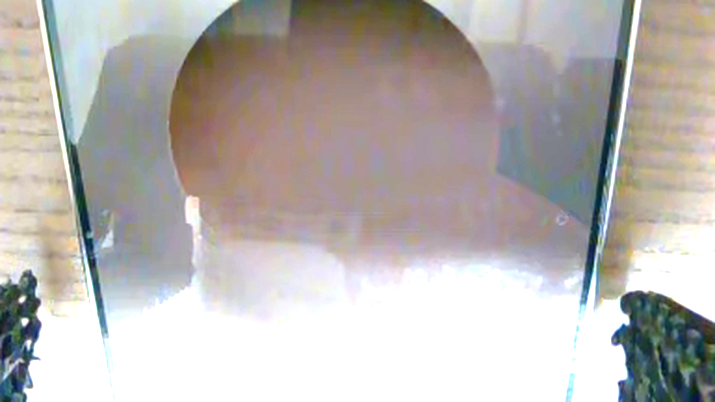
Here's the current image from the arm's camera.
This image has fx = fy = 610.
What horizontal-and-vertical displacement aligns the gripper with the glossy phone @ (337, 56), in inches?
0.0 inches right, then 1.6 inches up
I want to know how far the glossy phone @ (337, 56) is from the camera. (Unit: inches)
3.4 inches
